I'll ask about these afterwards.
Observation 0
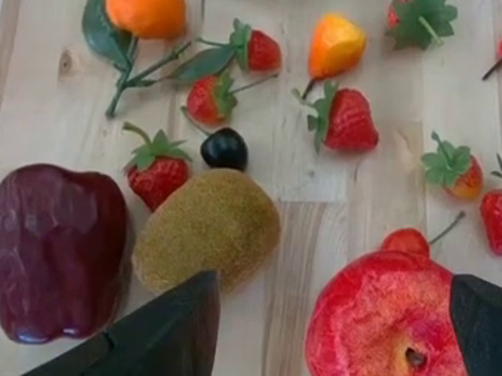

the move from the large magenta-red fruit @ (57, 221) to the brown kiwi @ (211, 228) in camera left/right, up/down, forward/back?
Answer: 6.7 cm right, then 0.3 cm down, then 0.3 cm forward
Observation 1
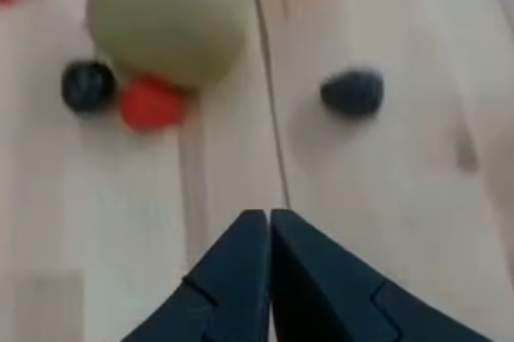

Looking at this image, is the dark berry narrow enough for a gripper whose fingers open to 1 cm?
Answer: no
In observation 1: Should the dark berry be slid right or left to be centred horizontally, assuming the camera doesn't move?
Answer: left
